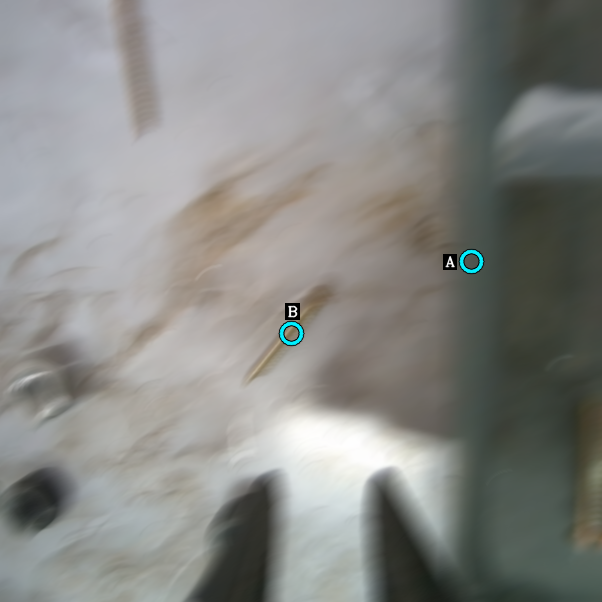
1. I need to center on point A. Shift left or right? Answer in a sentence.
With respect to the fingers, point A is located on the right.
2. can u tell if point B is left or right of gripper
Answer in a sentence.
Relative to the gripper, point B is on the left.
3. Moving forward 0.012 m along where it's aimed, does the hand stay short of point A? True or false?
true
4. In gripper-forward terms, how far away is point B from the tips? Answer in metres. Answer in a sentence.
The approach-axis offset between the TCP and point B is 0.034 m.
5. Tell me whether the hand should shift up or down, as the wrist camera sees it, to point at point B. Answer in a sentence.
In this camera frame, the fingers aim at point B once they move up.
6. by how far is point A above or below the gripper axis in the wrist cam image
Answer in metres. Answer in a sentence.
In the wrist camera image, the vertical offset of point A from the gripper's pointing line is 0.053 m up.
